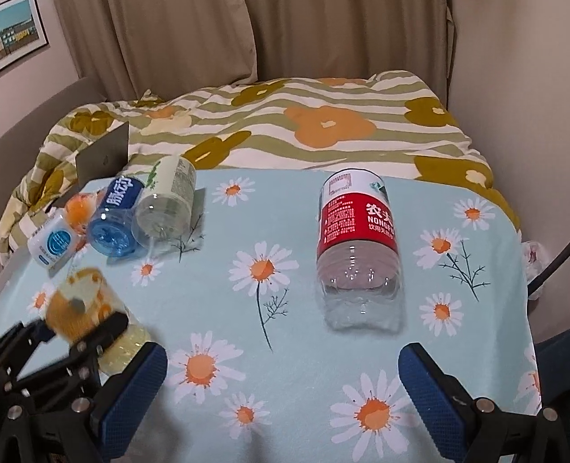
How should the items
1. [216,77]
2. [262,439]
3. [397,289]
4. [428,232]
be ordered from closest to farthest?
[262,439], [397,289], [428,232], [216,77]

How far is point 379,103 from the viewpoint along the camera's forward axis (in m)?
0.92

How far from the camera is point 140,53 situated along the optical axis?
1.27 m

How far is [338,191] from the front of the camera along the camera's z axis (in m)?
0.22

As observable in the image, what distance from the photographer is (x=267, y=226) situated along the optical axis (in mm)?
285

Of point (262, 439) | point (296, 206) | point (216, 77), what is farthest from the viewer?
point (216, 77)

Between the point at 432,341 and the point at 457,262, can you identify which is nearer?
the point at 432,341

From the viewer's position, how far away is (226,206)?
31.7 cm

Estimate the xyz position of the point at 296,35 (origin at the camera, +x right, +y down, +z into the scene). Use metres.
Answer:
(0.062, -1.024, 1.155)

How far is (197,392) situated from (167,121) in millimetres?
1154

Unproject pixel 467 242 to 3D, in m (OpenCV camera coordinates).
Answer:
(0.187, 0.005, 0.238)

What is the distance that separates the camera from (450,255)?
230 millimetres

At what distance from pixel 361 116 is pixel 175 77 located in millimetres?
1194

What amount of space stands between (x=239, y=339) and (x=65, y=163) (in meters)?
1.27

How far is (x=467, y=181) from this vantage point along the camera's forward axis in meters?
0.39

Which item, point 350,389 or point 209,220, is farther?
point 209,220

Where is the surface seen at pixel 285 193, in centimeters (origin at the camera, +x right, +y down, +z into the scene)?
(0.0, -4.4, 31.8)

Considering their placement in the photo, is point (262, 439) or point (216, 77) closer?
point (262, 439)

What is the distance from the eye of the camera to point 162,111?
1136 millimetres

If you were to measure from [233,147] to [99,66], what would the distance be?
146.7 centimetres

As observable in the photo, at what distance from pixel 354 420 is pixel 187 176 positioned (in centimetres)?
29.1

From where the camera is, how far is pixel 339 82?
3.771ft

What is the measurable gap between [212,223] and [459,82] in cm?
128.5
